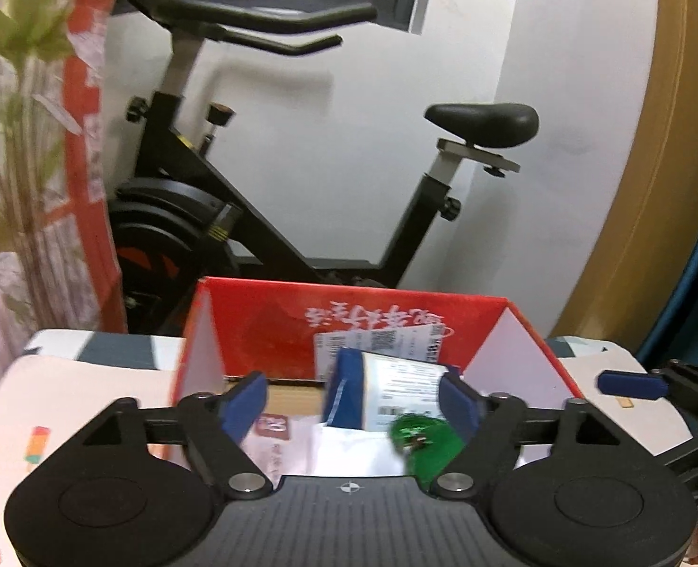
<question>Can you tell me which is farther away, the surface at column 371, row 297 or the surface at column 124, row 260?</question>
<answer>The surface at column 124, row 260</answer>
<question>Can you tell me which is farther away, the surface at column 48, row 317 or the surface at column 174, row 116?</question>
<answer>The surface at column 174, row 116</answer>
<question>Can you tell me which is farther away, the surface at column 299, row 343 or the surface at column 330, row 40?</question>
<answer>The surface at column 330, row 40</answer>
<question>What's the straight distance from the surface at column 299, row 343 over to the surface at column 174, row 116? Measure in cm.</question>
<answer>52.2cm</answer>
